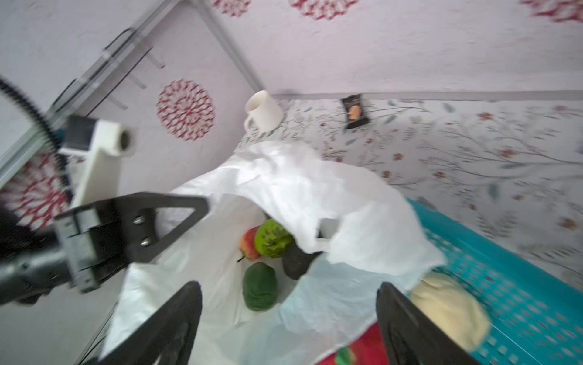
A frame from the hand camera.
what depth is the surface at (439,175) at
342 millimeters, roughly.
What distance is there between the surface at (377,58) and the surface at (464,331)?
They're about 476 millimeters apart.
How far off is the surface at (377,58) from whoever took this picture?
Around 465 millimeters.
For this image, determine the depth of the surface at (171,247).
About 224 millimeters.
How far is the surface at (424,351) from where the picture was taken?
The camera is 63 millimeters from the surface at (424,351).
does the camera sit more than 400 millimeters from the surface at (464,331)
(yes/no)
No.
